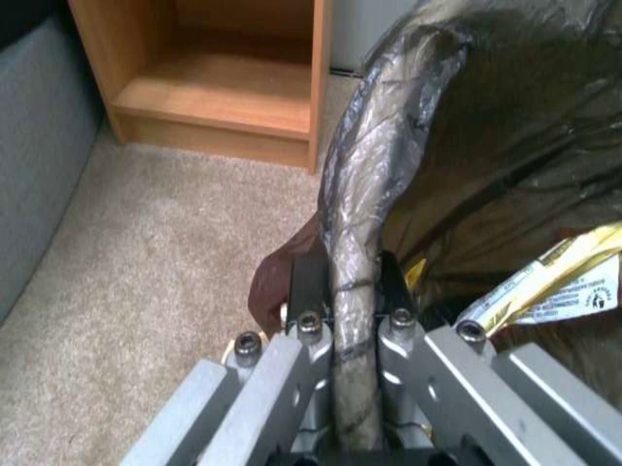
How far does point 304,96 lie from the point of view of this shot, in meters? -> about 0.625 meters
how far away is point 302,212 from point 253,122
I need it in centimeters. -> about 15.3 centimeters
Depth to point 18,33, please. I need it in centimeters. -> about 41.6 centimeters
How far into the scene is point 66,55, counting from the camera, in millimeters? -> about 494 millimeters
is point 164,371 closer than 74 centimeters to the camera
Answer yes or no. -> yes
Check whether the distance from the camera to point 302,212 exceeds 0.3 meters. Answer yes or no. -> yes
